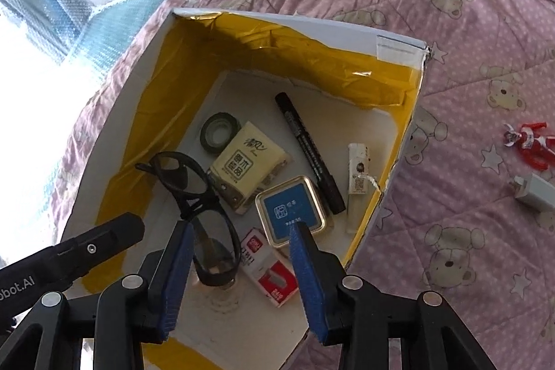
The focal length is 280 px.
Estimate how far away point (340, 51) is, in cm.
18.4
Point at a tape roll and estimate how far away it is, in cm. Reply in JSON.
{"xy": [222, 127], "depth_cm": 31.1}
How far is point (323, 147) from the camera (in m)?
0.259
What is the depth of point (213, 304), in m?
0.263
